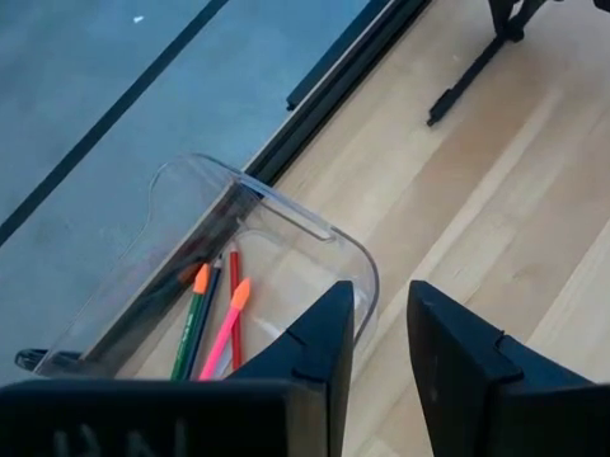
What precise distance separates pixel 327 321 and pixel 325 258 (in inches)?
10.32

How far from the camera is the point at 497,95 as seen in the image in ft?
1.147

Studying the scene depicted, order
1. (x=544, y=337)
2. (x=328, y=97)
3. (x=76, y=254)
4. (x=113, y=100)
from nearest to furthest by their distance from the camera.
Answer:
(x=544, y=337)
(x=328, y=97)
(x=76, y=254)
(x=113, y=100)

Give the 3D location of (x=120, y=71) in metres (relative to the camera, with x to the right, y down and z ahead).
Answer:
(-0.783, -0.668, 1.831)

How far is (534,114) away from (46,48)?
2299 mm

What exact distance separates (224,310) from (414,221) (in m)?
0.174

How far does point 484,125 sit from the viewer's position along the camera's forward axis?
0.344 metres

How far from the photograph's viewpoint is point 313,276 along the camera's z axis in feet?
1.112

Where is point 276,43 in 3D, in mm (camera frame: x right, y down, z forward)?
(-111, -737, 1661)

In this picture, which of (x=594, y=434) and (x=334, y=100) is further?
(x=334, y=100)

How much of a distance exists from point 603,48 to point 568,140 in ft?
0.323

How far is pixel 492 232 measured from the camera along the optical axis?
1.021ft

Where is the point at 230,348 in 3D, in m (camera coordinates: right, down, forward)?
(-0.058, 0.096, 0.333)

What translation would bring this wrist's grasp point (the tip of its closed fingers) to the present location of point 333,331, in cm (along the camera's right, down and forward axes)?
(-1.5, -0.1, -3.3)

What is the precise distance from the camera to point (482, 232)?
0.313 m

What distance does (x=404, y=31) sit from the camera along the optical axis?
0.397m

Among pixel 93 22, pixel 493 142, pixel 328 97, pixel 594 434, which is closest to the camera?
pixel 594 434

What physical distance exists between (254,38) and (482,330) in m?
1.824

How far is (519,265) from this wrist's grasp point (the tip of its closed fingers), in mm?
237

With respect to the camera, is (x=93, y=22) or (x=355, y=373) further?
(x=93, y=22)

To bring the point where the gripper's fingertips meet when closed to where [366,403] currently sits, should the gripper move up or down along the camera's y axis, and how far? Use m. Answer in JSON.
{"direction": "down", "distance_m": 0.107}

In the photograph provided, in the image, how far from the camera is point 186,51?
1768 millimetres

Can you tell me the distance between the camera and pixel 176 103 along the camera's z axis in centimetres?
168.1

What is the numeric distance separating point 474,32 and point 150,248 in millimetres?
359

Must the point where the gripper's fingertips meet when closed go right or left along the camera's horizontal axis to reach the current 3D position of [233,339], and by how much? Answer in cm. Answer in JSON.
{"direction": "left", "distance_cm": 7.7}

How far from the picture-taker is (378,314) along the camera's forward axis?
12.37 inches

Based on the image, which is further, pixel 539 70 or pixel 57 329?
pixel 57 329
